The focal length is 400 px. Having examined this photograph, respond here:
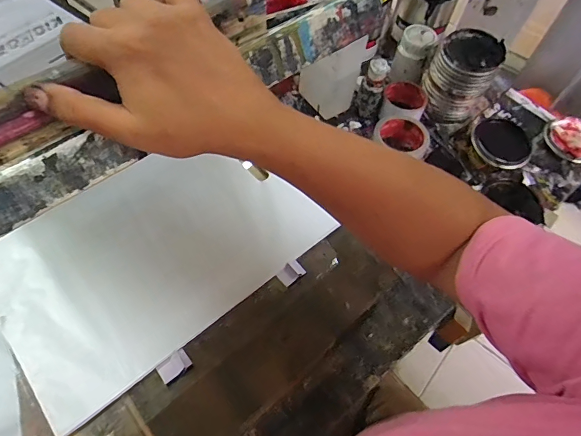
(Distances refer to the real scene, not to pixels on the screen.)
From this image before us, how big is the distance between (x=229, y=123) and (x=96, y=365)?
420 millimetres

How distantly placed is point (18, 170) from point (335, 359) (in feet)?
1.482

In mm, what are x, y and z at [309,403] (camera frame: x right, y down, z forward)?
(24, 244, 526)

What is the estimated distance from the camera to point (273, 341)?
22.47 inches

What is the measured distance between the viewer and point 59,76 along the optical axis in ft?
0.838

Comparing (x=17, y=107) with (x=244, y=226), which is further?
(x=244, y=226)

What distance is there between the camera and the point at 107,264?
60.2 cm

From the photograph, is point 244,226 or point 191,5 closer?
point 191,5

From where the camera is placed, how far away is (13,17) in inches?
57.51

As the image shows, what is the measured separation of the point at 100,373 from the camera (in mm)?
516

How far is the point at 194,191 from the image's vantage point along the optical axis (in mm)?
669

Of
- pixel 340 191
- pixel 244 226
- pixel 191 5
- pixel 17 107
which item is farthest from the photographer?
pixel 244 226

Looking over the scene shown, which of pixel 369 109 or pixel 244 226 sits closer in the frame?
pixel 244 226

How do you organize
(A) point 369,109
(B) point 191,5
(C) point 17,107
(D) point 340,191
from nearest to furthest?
(C) point 17,107
(B) point 191,5
(D) point 340,191
(A) point 369,109

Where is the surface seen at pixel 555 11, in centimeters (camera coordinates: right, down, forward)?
(111.4, -86.8, 172.1)

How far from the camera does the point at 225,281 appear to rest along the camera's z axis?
0.614 m

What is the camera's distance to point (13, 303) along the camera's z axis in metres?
0.555

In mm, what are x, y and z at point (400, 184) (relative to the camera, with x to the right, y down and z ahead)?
(85, -26, 314)

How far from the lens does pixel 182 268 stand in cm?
61.7

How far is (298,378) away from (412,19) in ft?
2.233

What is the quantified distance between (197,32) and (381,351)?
47.4 centimetres

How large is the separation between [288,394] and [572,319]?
14.27 inches

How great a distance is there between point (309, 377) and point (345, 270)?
0.558 feet
